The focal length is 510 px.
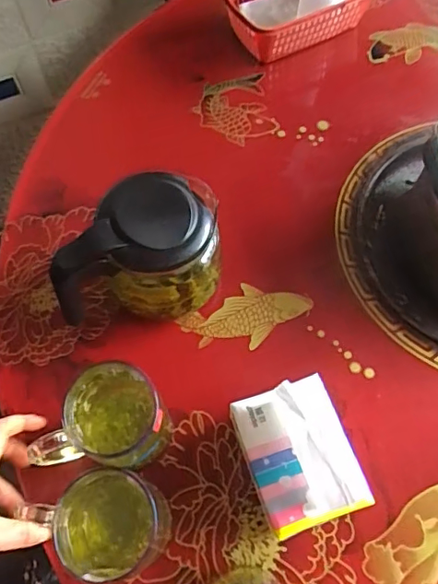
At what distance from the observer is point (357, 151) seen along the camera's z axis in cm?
68.8

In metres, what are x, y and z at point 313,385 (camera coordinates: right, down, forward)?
(0.086, 0.085, 0.482)

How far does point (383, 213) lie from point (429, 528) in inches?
14.84

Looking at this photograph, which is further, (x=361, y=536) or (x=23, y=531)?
(x=361, y=536)

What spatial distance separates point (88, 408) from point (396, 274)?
16.24 inches

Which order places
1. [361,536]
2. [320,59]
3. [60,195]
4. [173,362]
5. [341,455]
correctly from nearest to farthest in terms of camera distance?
[341,455], [361,536], [173,362], [60,195], [320,59]

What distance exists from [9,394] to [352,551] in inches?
14.86

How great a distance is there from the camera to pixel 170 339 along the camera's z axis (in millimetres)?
580

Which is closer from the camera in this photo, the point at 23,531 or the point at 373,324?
the point at 23,531

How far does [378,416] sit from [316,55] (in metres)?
0.556

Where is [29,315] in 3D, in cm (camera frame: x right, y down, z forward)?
(-22.1, 2.7, 58.6)

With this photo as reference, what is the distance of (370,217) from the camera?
0.677 meters

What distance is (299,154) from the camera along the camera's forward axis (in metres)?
0.694

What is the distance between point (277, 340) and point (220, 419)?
0.356 feet

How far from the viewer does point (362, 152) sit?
68.9 cm

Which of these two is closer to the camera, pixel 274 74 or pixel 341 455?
pixel 341 455

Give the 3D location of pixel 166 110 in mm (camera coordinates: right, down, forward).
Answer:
(-76, -262, 728)

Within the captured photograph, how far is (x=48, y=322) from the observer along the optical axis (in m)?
0.584

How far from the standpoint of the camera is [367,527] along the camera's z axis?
1.656 ft

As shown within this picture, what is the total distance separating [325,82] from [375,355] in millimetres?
491

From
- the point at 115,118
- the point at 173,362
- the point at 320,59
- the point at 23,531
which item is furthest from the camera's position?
the point at 320,59

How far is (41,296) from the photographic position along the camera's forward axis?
0.595 m

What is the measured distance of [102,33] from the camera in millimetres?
1009
